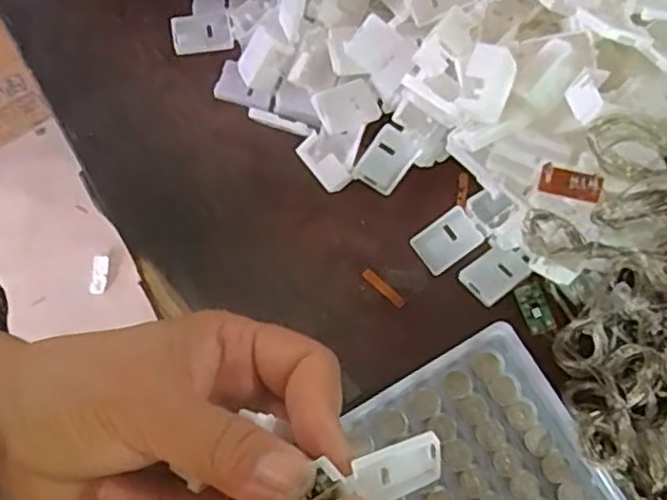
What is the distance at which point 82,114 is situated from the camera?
32.3cm

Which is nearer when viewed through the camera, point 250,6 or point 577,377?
point 577,377

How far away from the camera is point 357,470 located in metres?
0.202

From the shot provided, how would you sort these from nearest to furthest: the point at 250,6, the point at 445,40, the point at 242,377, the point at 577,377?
the point at 242,377 → the point at 445,40 → the point at 577,377 → the point at 250,6

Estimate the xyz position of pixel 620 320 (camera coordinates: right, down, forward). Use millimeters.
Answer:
(117, 28, 285)

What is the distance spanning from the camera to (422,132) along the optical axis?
29.6 centimetres

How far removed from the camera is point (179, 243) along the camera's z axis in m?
0.311

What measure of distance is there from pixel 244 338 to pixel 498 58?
5.25 inches

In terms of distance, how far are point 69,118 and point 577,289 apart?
0.241 meters

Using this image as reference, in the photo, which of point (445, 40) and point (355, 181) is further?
point (355, 181)

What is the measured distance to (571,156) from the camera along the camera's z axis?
25.6cm

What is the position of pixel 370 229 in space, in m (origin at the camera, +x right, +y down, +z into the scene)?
(0.017, -0.009, 0.312)

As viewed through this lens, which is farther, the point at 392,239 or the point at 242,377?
the point at 392,239

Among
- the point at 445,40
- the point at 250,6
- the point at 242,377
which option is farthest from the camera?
the point at 250,6

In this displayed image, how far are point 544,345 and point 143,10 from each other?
0.238 meters

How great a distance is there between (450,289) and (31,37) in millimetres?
230

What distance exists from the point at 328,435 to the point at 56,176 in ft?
3.309

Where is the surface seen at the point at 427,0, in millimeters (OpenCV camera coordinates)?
(39, -103, 289)

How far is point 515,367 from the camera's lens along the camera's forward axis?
0.956ft

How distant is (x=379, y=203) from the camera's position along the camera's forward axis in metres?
0.316

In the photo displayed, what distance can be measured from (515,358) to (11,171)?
1019mm

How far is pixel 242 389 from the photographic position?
23.9cm

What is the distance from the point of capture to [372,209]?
314 millimetres
